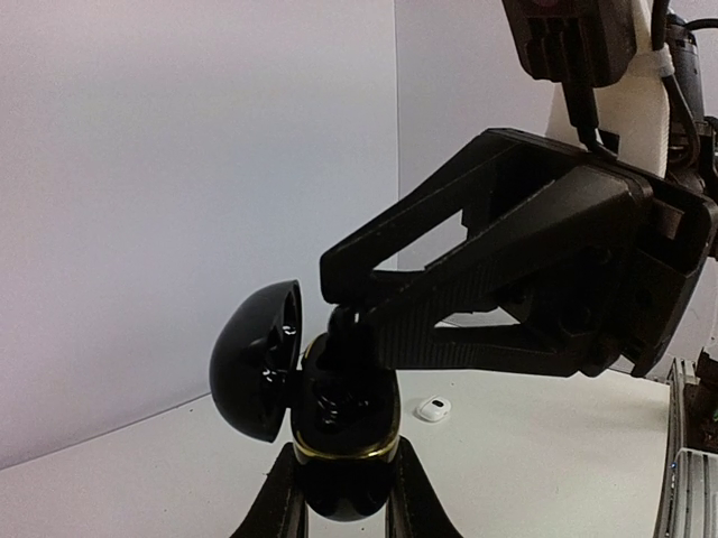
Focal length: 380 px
**Question:** Measured from the camera, is the point at (421, 367) farther than the point at (186, 380)? Reply YES or NO.
**Answer:** NO

**Question:** Guess how far the point at (241, 351) is from the lens. (in cm)
**Answer:** About 8.4 centimetres from the camera.

**Question:** Which is further off, the point at (204, 381) or the point at (426, 508)?
**Answer:** The more distant is the point at (204, 381).

**Question:** What's the depth to the point at (564, 146) in cm?
**Answer:** It's about 11.4 centimetres away.

**Question:** I'd like the distance from the camera to the point at (233, 517). (in cm)
**Answer:** It's 37.4 centimetres away.

